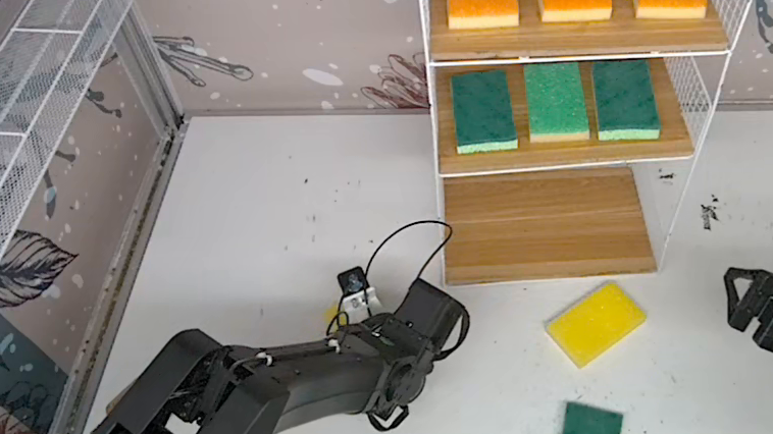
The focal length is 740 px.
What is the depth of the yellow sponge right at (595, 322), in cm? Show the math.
Opposite edges: (564, 353), (626, 291)
Actual size: about 12.1 cm
Size in the image = sqrt((626 - 564)^2 + (353 - 291)^2) = 88 px
Depth = focal length * actual size / size in the image = 740 * 12.1 / 88 = 101.8 cm
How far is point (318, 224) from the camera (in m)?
1.100
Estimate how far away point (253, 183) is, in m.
1.136
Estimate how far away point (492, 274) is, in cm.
102.4
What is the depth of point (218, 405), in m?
0.518
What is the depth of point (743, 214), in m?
1.101
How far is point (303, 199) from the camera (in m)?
1.144
